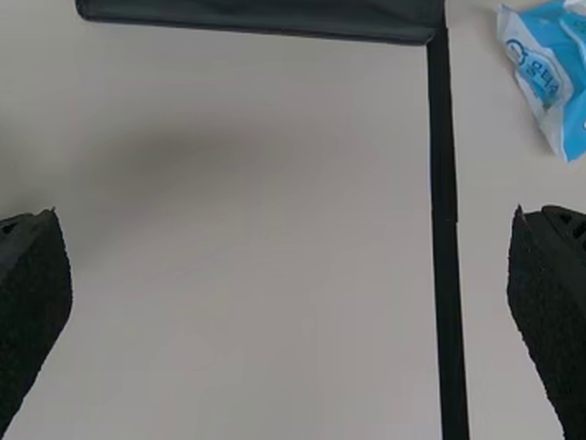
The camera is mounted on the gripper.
The camera is separated from the surface at (147, 93) by 50.1 centimetres.
The surface at (9, 317) lies at roughly 9.7 centimetres from the camera.
The camera is separated from the surface at (506, 159) by 48.6 centimetres.
